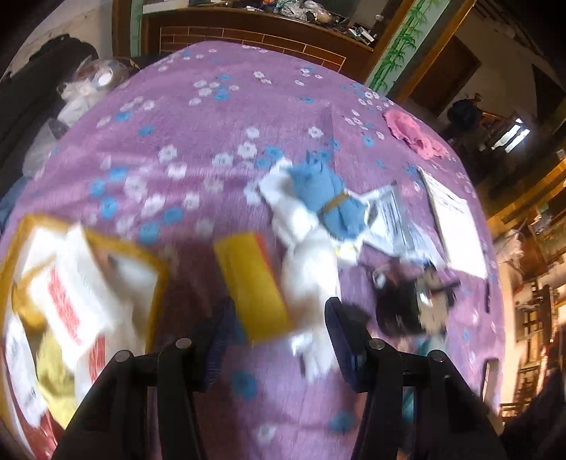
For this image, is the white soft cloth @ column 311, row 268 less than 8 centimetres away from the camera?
No.
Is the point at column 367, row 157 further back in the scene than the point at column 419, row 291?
Yes.
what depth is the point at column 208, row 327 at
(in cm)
8.7 centimetres.
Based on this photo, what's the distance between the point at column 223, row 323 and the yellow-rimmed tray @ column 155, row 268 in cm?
6.1 centimetres.
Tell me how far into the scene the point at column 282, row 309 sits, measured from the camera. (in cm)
14.2 centimetres.
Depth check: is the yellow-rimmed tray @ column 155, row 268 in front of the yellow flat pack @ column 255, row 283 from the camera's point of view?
Yes.
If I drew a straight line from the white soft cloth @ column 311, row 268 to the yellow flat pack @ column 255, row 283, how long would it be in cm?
4.0 centimetres.
